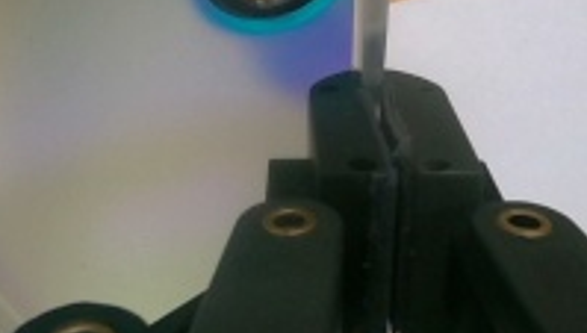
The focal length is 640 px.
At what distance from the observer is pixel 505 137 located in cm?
25.1

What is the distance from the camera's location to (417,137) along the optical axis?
3.82 inches

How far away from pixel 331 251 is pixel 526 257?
2.2cm

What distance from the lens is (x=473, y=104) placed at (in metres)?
0.259

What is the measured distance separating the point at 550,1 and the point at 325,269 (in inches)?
10.28

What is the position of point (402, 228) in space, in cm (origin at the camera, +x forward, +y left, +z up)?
(8.9, -1.5, -0.9)

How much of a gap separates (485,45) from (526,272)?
223 mm

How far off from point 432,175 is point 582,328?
3.1 cm

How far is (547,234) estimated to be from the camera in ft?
0.251

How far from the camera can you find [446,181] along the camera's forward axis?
0.282 ft

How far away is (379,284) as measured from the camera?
91 millimetres

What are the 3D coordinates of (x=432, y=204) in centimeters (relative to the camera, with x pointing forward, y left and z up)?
(8.7, -1.9, -0.5)

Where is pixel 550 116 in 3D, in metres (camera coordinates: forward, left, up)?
(0.257, -0.105, 0.020)

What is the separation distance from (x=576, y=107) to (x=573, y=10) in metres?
0.056

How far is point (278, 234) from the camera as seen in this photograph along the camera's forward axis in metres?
0.079

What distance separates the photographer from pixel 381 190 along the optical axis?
0.289 ft

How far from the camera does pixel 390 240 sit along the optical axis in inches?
3.54
